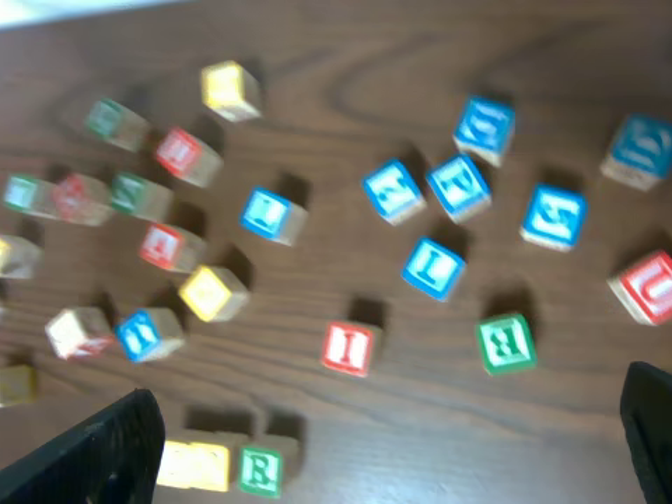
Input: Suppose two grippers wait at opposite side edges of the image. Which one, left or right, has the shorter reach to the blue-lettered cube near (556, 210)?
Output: Right
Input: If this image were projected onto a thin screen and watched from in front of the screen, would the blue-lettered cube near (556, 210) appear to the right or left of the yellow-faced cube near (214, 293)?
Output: Right
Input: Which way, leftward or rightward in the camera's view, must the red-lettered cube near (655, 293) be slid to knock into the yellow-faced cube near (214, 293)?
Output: Leftward
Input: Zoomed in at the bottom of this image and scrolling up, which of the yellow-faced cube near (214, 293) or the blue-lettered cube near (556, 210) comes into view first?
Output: The yellow-faced cube
